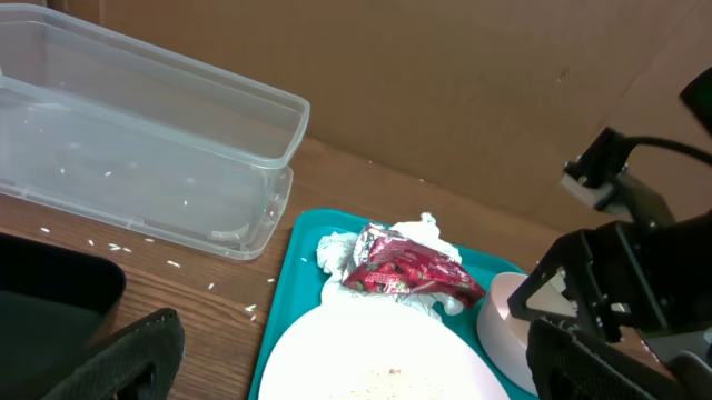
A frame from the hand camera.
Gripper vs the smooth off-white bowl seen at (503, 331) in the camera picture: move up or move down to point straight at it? down
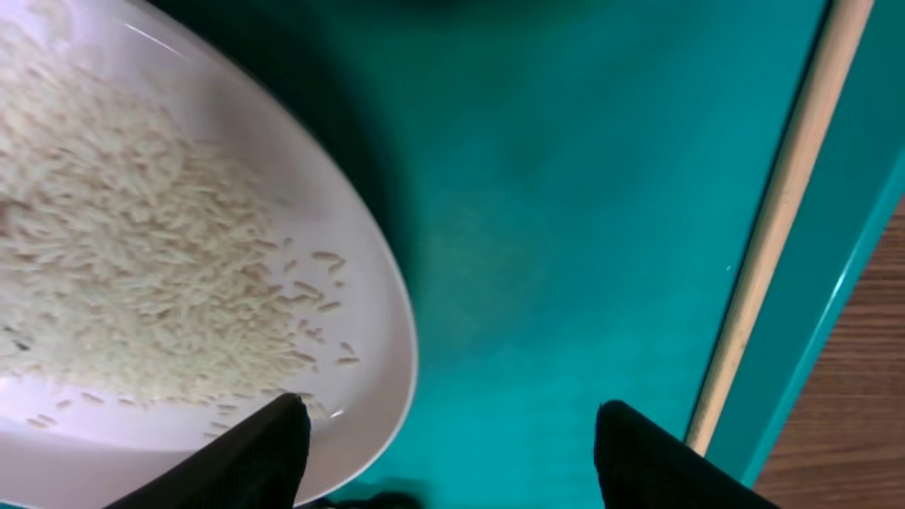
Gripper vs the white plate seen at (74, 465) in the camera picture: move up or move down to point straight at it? down
